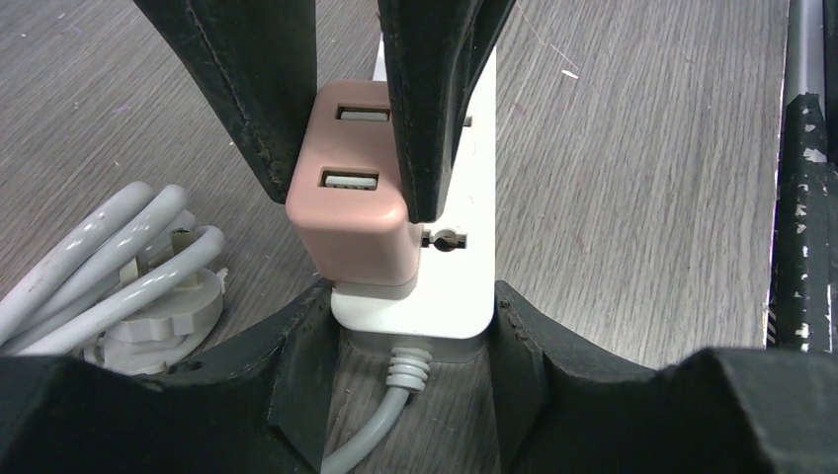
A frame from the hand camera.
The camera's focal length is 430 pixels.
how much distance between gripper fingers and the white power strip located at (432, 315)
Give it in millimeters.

That's about 32 mm.

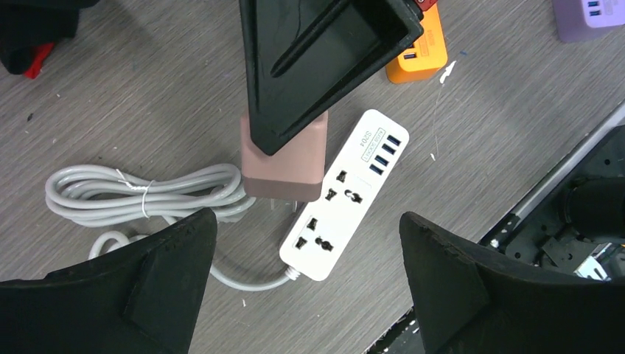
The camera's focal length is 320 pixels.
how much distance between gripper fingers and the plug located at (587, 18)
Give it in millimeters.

That's about 366 mm.

